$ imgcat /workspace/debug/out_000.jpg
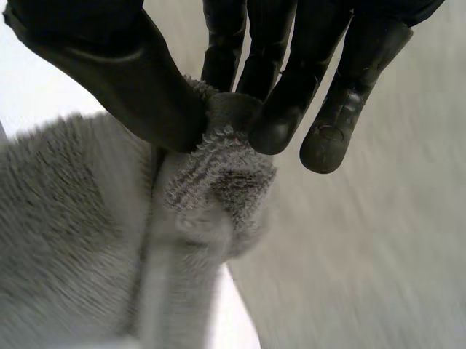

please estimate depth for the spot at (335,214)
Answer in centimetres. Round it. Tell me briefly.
It's roughly 56 centimeters from the lens.
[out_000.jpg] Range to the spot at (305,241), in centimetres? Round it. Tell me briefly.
It's about 58 centimeters away.
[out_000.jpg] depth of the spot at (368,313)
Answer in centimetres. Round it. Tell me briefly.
That's 55 centimeters.
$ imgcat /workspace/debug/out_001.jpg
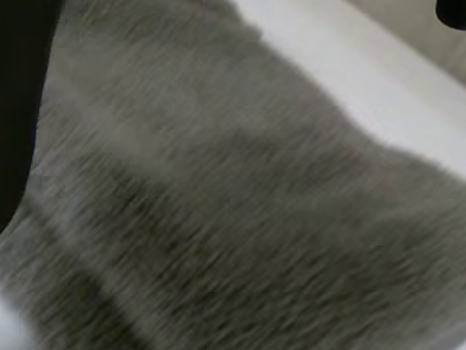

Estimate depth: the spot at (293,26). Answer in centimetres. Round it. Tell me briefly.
53 centimeters.
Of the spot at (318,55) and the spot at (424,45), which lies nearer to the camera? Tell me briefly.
The nearer one is the spot at (318,55).
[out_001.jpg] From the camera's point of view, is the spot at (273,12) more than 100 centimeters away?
No.
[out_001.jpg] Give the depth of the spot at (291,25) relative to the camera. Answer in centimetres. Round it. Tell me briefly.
About 53 centimeters from the camera.
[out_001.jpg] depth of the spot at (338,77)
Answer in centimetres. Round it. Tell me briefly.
Its depth is about 47 centimeters.
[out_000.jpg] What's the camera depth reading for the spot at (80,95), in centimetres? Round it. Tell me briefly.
I'd say 43 centimeters.
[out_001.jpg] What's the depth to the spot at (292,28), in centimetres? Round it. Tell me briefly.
The camera is 52 centimeters from the spot at (292,28).
